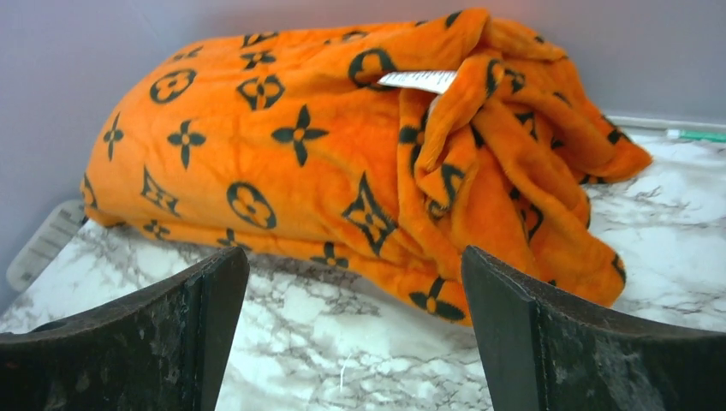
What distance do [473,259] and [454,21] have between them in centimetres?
22.5

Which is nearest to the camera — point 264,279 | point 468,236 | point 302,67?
point 468,236

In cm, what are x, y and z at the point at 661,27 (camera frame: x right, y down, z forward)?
(32.7, -19.9, 40.5)

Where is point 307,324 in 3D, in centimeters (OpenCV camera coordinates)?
(-6.7, 13.7, 43.4)

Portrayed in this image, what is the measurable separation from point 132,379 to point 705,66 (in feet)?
1.937

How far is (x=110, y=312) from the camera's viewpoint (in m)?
0.084

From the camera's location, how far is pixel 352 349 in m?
0.405

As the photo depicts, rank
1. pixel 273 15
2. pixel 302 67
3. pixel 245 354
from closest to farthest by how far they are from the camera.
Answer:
pixel 302 67, pixel 245 354, pixel 273 15

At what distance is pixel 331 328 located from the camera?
0.425 meters

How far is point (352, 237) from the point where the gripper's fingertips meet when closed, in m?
0.202

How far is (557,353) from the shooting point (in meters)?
0.074

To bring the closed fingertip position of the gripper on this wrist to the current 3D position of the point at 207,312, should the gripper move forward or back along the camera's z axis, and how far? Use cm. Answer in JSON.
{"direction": "back", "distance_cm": 3.7}

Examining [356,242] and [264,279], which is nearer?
[356,242]

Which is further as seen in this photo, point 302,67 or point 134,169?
point 134,169

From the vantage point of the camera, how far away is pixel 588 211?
1.185 ft

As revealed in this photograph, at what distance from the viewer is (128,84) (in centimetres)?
70.6

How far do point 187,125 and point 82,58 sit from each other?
1.345ft

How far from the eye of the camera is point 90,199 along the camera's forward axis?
52.6cm

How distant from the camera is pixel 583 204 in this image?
1.154 ft

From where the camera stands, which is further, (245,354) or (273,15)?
(273,15)

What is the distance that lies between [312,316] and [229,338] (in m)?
0.319

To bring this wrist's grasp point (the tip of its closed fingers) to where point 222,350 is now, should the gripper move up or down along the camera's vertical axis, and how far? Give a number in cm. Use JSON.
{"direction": "down", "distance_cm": 2.9}

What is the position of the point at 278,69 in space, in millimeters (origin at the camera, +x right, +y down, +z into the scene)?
(-97, -155, 414)

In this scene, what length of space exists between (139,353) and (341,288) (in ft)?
1.237

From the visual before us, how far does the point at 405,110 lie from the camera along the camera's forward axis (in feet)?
1.029

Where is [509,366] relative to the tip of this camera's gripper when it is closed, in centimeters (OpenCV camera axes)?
(4.4, 2.4, -5.0)

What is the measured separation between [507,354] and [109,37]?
0.829 metres
